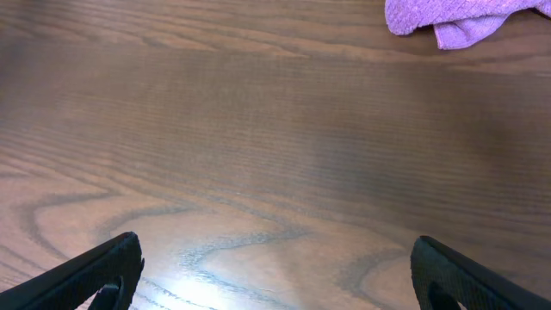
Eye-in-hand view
Query: Relative to my fingertips, how far to the side is the cloth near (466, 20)? Roughly is fine.
Result: 18 centimetres to the right to line up with the cloth.
